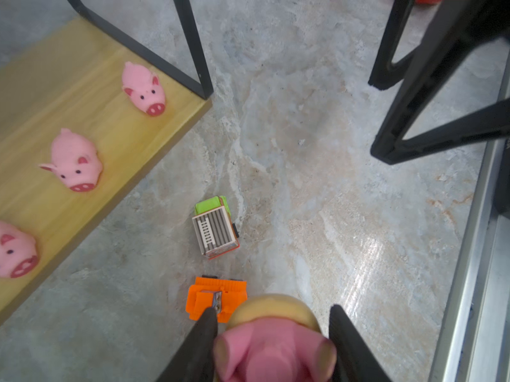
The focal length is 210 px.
The photo places the pink toy located at (x=143, y=88) at a depth of 8 inches.
Of the orange car located at (x=213, y=292) and the pink figurine located at (x=270, y=349), the camera is closer to the pink figurine.
